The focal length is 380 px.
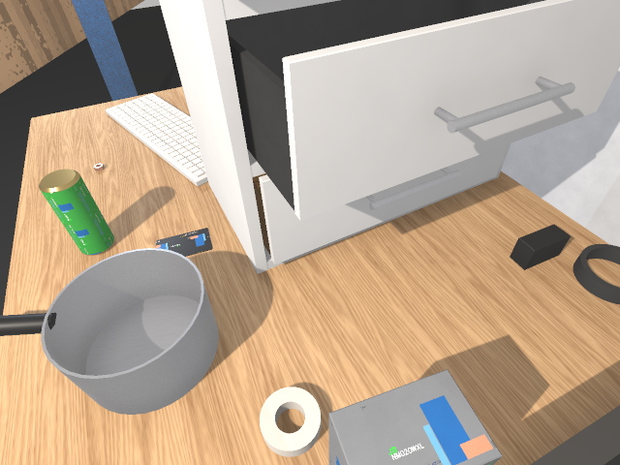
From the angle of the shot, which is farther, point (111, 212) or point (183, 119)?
point (183, 119)

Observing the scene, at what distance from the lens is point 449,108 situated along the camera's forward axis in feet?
1.206

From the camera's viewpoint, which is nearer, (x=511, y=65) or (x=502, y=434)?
(x=511, y=65)

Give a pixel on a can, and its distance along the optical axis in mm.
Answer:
[77, 210], 544 mm

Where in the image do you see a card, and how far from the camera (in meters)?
(187, 242), 0.619 meters

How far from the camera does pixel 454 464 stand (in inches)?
9.33

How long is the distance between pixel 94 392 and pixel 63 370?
1.64 inches

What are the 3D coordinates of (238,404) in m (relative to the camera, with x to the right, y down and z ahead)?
(-0.081, 0.195, 0.430)

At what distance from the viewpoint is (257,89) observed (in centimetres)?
35.5

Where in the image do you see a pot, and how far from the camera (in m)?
[129, 330], 0.499 m

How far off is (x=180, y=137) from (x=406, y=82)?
633 mm

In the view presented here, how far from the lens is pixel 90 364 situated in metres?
0.467

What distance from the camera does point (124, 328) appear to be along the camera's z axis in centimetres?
50.2

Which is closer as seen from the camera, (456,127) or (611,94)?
(456,127)

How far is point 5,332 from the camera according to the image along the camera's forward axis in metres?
0.400

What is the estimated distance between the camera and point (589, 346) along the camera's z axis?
18.35 inches

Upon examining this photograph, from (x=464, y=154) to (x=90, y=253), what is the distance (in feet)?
1.837

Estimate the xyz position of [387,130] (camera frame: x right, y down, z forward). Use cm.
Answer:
(7.1, -9.4, 34.8)

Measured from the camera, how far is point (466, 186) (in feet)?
2.176

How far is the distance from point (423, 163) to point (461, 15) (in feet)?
1.261
